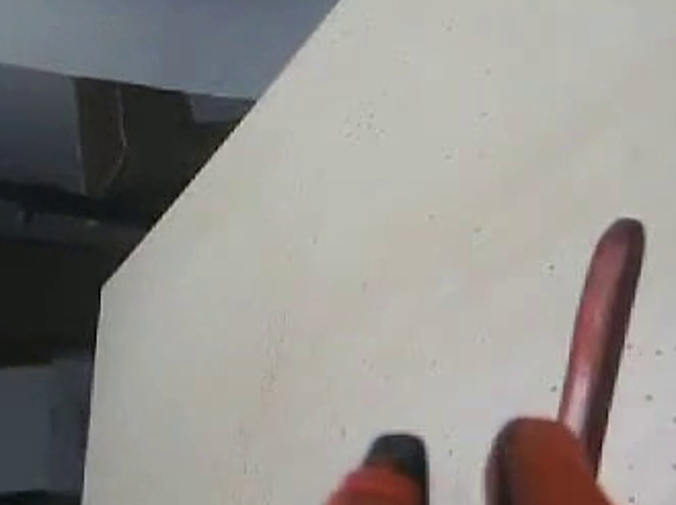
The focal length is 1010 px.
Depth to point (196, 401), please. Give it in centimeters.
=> 66.0 centimeters
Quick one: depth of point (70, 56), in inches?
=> 30.5 inches
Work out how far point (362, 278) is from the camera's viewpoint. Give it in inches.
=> 18.3 inches
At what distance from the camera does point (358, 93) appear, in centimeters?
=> 49.9 centimeters
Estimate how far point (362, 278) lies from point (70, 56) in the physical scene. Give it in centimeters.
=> 40.5 centimeters
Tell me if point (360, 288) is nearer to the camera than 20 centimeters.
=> no
